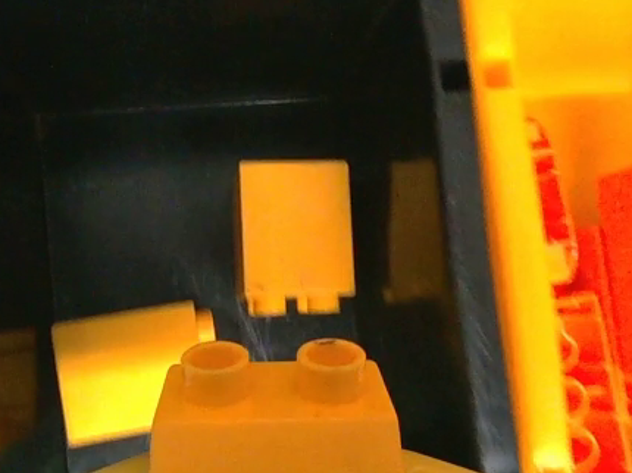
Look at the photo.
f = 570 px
With the gripper at the image centre, which of its sides is less likely to bump the orange bin @ (598, 25), left or right?
left

A puck slides from the orange bin @ (598, 25) horizontally toward the right border of the image. Will it go over the image's central vertical line?
no

